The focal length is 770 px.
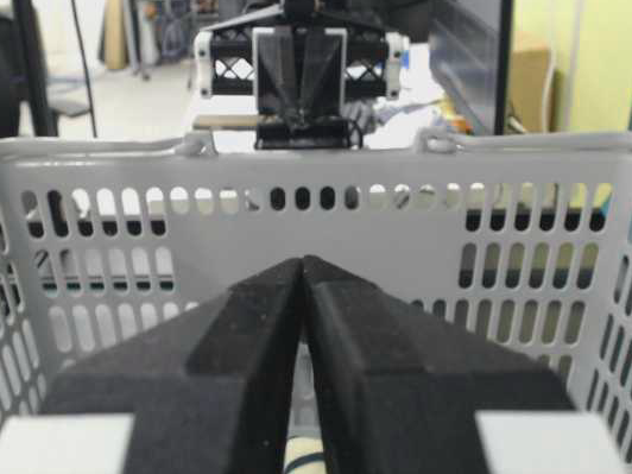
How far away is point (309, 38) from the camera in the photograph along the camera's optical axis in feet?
1.699

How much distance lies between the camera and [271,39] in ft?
1.695

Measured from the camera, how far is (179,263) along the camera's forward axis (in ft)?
1.410

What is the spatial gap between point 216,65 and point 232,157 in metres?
0.158

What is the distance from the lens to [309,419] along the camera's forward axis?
0.448 metres

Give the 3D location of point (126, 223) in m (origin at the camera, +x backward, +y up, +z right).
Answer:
(-0.409, 0.007, -0.101)

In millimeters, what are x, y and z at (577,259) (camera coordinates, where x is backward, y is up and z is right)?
(-420, -12, 141)

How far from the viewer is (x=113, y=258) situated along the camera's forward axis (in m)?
0.408

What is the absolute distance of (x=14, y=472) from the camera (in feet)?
0.254

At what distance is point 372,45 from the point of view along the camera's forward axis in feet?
1.765

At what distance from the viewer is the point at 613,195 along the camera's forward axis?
15.97 inches

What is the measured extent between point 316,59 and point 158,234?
0.178 metres

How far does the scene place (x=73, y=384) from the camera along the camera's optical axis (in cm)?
9.1

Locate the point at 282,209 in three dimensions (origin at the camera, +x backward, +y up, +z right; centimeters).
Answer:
(-40.7, 1.4, -1.8)
